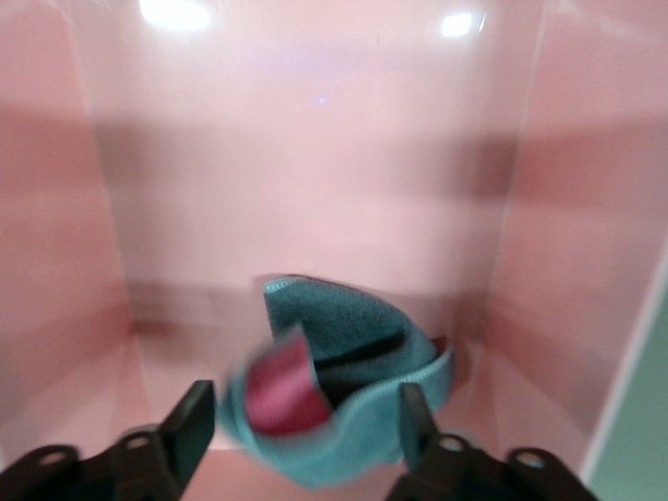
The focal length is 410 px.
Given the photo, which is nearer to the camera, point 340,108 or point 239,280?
point 340,108

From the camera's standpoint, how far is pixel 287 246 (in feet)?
0.74

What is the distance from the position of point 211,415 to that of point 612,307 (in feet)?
0.50

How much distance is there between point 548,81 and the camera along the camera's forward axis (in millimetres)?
182

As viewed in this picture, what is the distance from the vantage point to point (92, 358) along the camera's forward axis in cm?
21.4

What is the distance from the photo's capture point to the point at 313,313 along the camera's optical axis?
231 mm

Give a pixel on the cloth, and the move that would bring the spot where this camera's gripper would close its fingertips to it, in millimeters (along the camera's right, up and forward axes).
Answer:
[351,381], offset (18, -7, 46)

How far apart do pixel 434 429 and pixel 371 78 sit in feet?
0.51

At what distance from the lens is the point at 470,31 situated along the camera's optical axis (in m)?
0.19

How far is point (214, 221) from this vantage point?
221 mm

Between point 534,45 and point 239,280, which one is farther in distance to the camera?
point 239,280

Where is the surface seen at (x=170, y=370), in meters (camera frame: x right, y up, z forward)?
(-0.107, -0.076, 0.260)

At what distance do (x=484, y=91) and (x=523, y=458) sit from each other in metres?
0.16

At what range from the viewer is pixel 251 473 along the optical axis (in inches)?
10.93

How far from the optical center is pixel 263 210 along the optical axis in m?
0.22

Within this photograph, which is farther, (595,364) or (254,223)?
(254,223)

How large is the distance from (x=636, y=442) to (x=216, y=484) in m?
0.30

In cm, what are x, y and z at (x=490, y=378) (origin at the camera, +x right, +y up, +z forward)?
(9.2, -7.6, 24.1)
